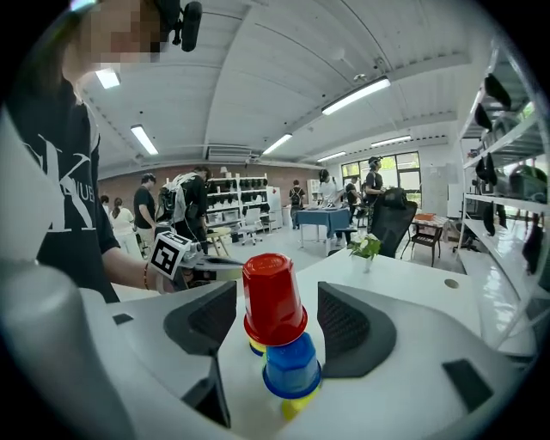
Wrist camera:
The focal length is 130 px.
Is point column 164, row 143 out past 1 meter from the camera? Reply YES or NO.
YES.
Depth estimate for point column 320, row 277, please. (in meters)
About 0.44 meters.
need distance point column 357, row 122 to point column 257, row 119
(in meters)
About 2.45 meters.
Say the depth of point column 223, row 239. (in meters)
About 3.60 meters.
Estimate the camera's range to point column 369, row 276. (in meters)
About 0.39 meters.
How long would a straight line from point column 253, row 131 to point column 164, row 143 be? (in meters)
About 2.33 meters.
